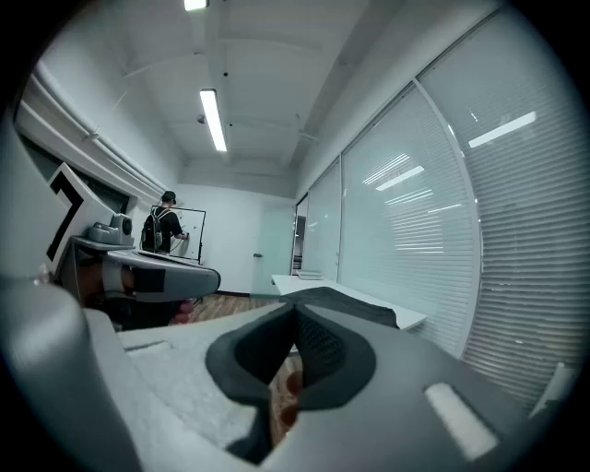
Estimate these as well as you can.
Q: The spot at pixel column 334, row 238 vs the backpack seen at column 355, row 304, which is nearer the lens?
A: the backpack seen at column 355, row 304
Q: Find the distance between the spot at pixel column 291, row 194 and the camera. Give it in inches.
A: 139.2 in
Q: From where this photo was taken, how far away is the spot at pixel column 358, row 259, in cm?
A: 111.0 cm
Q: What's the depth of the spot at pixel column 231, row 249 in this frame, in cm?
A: 302.6 cm
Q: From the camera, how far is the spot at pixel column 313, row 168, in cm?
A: 247.3 cm
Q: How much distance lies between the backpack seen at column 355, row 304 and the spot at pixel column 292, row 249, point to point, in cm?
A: 281.2 cm
